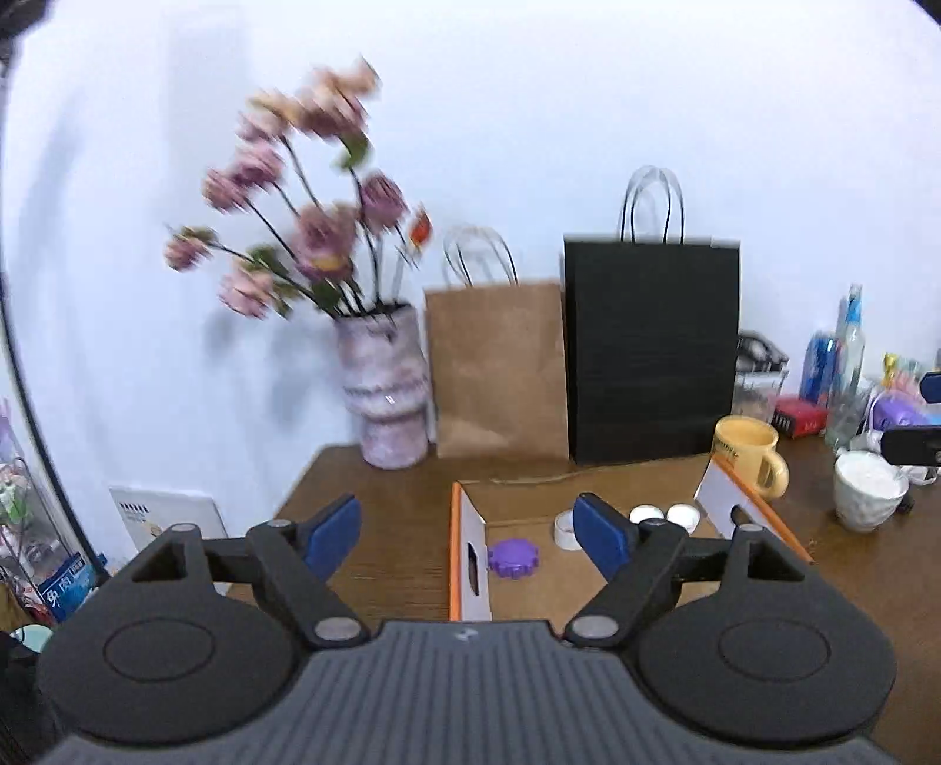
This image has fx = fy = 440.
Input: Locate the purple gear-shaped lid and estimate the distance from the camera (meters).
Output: 513,558, 0.44 meters
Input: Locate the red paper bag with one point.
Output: Not found.
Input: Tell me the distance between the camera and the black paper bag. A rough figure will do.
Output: 0.58 meters.
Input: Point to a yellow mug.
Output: 747,453
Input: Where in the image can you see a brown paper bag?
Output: 494,370
